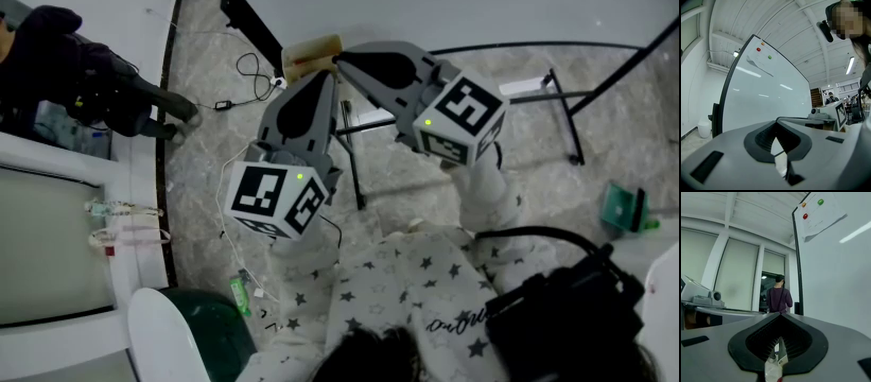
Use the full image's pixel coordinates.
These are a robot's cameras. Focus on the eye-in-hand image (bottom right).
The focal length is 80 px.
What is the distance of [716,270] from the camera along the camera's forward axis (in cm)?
119.2

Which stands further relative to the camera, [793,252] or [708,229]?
[793,252]

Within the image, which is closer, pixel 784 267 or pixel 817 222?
pixel 817 222

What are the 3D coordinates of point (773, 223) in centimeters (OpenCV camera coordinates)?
(-6.2, -133.5, 139.7)

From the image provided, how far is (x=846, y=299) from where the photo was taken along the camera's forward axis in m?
0.106

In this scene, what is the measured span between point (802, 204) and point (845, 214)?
0.201 m

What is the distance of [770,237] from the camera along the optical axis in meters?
1.612

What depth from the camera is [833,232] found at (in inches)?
4.72

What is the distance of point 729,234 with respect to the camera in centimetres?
134.8

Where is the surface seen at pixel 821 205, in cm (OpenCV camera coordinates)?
(12.2, -21.4, 13.2)

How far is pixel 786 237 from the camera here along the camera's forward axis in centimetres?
176.4

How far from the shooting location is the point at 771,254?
1.896 metres

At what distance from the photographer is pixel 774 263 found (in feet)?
6.329

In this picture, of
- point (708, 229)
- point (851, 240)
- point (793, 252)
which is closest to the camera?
point (851, 240)

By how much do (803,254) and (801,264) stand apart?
0.028 m

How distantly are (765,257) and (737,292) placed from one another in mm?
985

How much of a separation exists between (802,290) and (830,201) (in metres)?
0.242

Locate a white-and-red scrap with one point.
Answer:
[772,376]
